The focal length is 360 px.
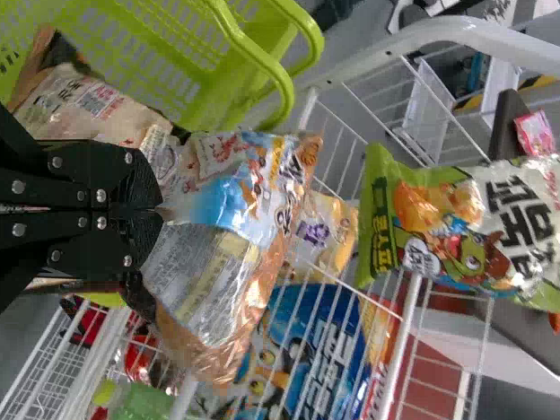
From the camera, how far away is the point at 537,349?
109.2cm

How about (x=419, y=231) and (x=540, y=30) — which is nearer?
(x=419, y=231)

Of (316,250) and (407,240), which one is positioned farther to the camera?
(316,250)

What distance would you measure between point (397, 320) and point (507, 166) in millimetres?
224

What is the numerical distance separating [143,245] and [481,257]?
0.33 metres

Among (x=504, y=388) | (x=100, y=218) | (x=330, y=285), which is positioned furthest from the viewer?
(x=504, y=388)

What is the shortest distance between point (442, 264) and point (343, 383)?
0.19 meters

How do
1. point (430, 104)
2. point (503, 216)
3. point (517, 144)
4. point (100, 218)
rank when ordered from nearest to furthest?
point (100, 218), point (503, 216), point (517, 144), point (430, 104)

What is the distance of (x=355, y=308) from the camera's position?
1.478 ft

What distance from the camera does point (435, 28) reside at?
10.70 inches

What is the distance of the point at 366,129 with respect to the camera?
205.3 cm

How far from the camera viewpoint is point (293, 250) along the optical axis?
567 millimetres

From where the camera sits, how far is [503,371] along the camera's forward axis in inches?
71.35

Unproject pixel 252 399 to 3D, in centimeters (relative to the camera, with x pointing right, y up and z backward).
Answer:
(-3.5, -24.6, -45.5)

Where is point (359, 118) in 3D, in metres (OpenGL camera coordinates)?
(0.455, 0.524, -2.021)

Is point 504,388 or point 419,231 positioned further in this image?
point 504,388

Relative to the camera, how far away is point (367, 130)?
2057mm

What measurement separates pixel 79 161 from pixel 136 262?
49mm

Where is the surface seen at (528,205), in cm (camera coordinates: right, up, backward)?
(25.4, 0.4, -35.8)

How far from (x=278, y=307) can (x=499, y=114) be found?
1032 mm

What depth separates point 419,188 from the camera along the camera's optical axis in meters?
0.39

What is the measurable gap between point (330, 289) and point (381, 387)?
0.13 m

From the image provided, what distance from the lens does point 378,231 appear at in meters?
0.38
